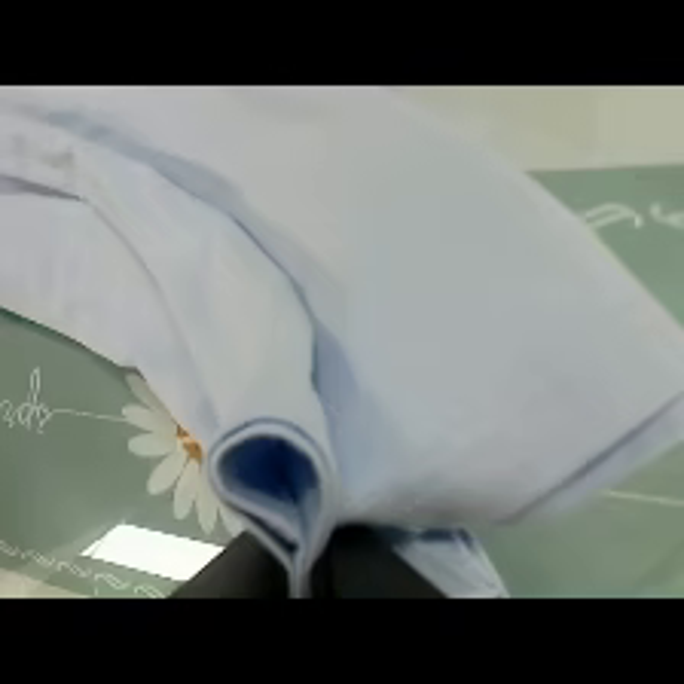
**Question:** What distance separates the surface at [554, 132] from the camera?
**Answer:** 274 millimeters

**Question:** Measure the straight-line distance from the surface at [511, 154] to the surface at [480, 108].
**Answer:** 22 millimeters

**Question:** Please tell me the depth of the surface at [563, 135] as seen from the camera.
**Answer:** 273 millimeters

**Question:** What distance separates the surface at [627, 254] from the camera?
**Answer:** 273 millimeters

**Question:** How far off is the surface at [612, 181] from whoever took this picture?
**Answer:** 269 millimeters

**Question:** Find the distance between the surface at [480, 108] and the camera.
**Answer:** 285 millimeters

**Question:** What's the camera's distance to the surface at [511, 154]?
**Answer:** 285 millimeters

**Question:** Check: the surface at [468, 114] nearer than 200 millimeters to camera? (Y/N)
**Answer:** N

